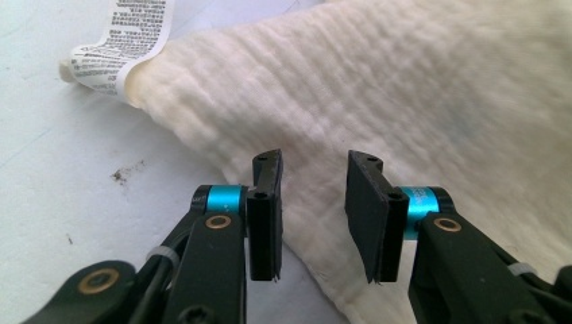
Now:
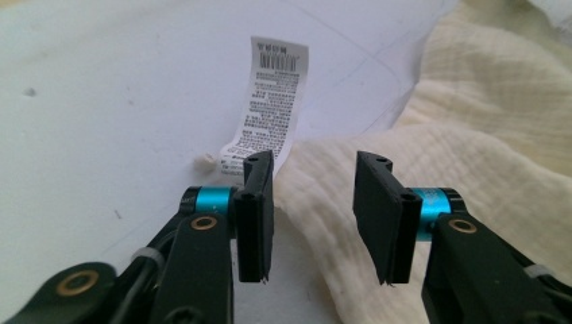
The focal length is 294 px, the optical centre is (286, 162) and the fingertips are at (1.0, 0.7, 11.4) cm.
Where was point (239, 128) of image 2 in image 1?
[106, 28]
